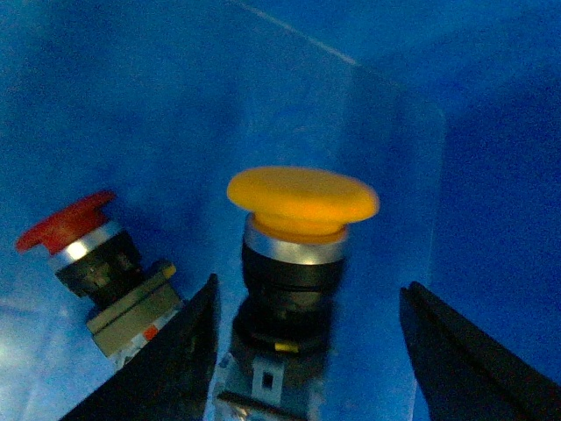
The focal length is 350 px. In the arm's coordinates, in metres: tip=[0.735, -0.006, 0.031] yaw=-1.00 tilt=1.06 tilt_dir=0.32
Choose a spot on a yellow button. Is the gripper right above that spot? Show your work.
Yellow button: at (302, 228)
Going straight down, the gripper lands at: (308, 292)
Offset right in the picture ≈ -0.009 m
Offset up in the picture ≈ 0.013 m
Picture right, in the arm's axes = (cos(yaw), sin(yaw)) = (cos(-1.00), sin(-1.00)) = (0.540, -0.841)
Picture up, in the arm's axes = (-sin(yaw), cos(yaw)) = (0.841, 0.540)
Move = offset right × picture right + offset up × picture up = -0.009 × (0.540, -0.841) + 0.013 × (0.841, 0.540) = (0.006, 0.015) m
Target = tip + move = (0.735, -0.006) + (0.006, 0.015) = (0.741, 0.009) m
Length of the move = √(0.006² + 0.015²) = 0.016 m
Lined up (within 0.02 m)? 0.016 < 0.02, so yes
